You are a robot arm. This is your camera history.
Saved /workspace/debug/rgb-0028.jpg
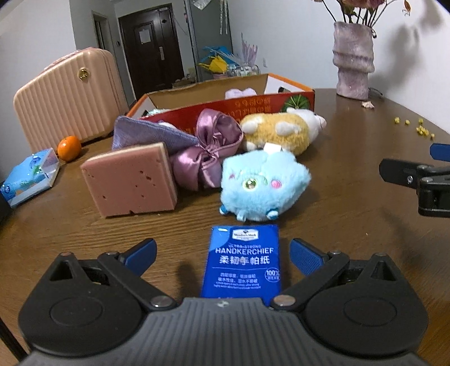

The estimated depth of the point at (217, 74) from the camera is 242 cm.
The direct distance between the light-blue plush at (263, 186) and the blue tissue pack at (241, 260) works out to 7 cm.
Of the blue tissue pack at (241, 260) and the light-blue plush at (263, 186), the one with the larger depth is the light-blue plush.
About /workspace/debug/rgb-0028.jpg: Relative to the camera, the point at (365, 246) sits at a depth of 16 cm.
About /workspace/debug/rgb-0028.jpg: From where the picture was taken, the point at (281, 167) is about 20 cm away.
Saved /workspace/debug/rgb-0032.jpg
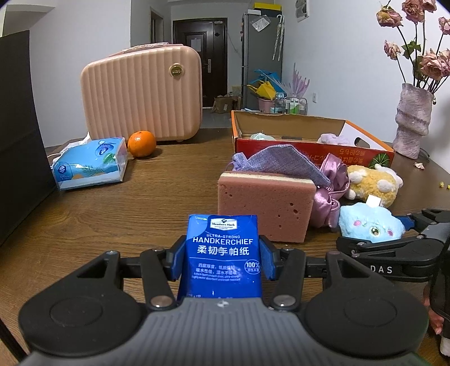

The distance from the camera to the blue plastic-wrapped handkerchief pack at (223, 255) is 13 cm.
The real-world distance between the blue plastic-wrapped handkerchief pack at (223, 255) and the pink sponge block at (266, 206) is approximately 9 cm.
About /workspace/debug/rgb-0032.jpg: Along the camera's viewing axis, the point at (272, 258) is 11 cm out.
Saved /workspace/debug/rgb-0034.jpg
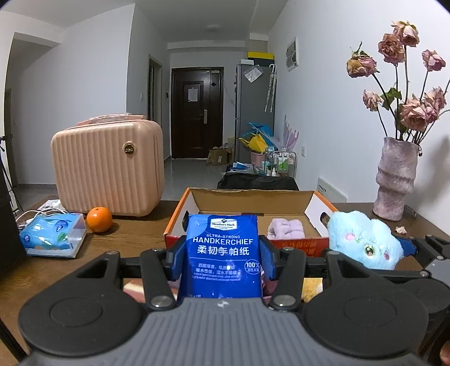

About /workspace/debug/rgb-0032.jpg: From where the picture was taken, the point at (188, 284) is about 12 cm away.
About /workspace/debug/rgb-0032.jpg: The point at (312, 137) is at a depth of 53 cm.
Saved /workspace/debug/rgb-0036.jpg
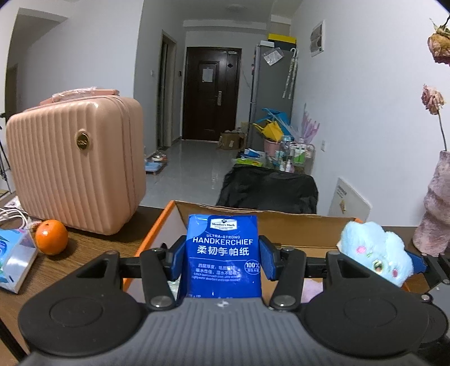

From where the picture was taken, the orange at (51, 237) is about 25 cm away.
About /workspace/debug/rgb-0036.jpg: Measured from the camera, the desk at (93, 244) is 31 cm away.
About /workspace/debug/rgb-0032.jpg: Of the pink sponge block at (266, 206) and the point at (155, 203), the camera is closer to the pink sponge block at (266, 206).
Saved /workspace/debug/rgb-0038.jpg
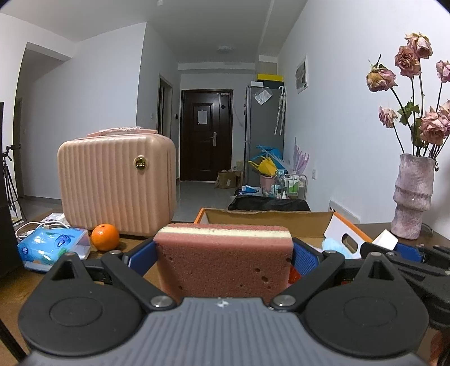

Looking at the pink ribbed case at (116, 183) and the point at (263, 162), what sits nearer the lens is the pink ribbed case at (116, 183).
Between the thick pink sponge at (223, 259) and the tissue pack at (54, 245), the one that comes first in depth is the thick pink sponge.
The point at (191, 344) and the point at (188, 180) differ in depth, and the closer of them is the point at (191, 344).
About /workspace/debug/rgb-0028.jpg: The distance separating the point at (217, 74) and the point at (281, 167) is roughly 266 cm.
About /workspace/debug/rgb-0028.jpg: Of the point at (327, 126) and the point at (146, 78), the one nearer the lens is the point at (327, 126).
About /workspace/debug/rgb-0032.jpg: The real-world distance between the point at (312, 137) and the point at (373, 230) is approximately 40 cm.
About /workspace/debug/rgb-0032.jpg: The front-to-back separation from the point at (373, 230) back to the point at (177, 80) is 22 cm.
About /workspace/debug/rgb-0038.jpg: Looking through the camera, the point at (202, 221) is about 44 cm away.
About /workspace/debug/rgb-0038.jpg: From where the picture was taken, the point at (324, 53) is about 135 cm away.
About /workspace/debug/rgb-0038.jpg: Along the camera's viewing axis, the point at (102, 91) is 235 cm out.
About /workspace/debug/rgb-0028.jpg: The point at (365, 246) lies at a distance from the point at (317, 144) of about 19 cm.
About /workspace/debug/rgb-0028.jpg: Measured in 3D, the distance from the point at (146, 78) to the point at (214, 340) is 495 cm.
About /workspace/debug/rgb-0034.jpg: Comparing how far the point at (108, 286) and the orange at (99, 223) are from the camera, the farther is the orange at (99, 223).
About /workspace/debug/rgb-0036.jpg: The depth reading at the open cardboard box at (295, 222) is 34 cm.
